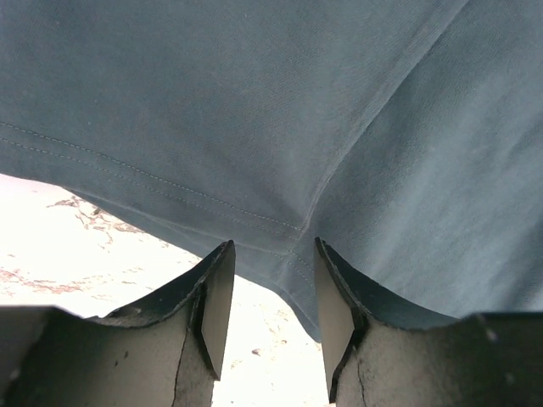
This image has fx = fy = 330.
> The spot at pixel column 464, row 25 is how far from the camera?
130 millimetres.
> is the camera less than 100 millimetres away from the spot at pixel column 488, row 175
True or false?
False.
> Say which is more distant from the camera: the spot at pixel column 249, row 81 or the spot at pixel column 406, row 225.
The spot at pixel column 406, row 225.
